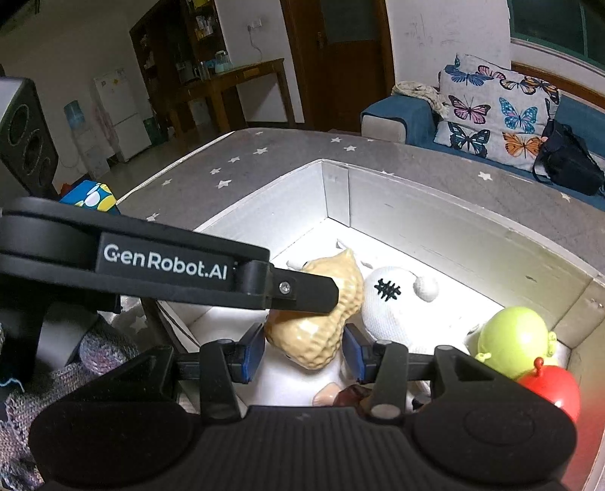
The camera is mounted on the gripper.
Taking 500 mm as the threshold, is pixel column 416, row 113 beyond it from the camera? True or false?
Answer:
true
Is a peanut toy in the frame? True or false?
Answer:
true
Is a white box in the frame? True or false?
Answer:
true
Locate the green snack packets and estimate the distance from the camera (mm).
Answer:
not visible
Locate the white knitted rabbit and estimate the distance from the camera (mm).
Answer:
column 394, row 310, 148 mm
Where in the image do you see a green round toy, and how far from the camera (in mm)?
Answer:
column 514, row 340, 116 mm
